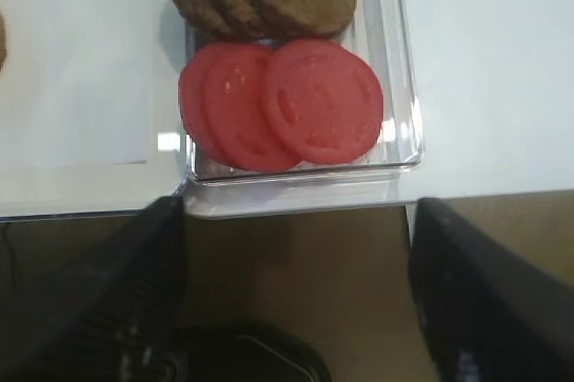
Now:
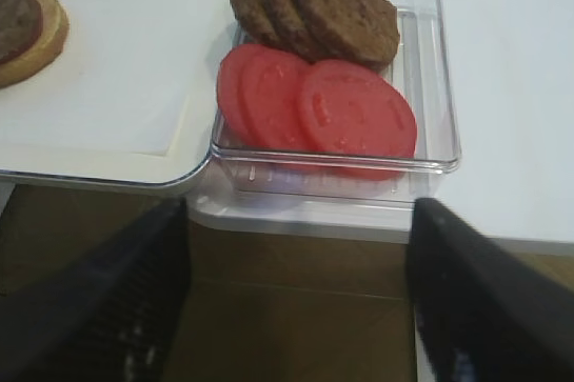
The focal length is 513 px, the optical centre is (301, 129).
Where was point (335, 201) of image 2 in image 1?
[314, 182]
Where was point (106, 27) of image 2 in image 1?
[43, 13]
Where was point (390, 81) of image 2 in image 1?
[352, 42]
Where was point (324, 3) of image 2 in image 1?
out of view
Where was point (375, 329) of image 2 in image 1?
hidden
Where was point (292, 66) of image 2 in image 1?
[251, 61]
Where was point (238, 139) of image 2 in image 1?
[212, 162]
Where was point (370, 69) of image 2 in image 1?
[330, 41]
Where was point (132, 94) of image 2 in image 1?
[93, 95]
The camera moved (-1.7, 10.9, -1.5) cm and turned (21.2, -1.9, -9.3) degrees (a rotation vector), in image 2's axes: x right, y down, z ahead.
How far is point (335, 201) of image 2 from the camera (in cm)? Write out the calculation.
Same point in image 1: (314, 182)
Lens distortion: small
With the camera's turn undone = (314, 182) rotated by (-21.2, 1.9, 9.3) degrees = (307, 394)
Parallax in y = 394 - 201 = 193 px
Pixels from centre = 394 - 129 = 265 px
Depth = (focal length * move down - pixels from centre * move ahead) / parallax = (513 * 10.9 - 265 * (-1.5)) / 193 = (5591.7 - (-397.5)) / 193 = 5989.2 / 193 = 31.0 cm
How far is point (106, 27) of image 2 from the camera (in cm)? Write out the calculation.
Same point in image 1: (43, 13)
Lens distortion: small
With the camera's turn undone = (43, 13) rotated by (-21.2, 1.9, 9.3) degrees = (77, 167)
Parallax in y = 167 - 27 = 140 px
Pixels from centre = 167 - 129 = 38 px
Depth = (focal length * move down - pixels from centre * move ahead) / parallax = (513 * 10.9 - 38 * (-1.5)) / 140 = (5591.7 - (-57)) / 140 = 5648.7 / 140 = 40.3 cm
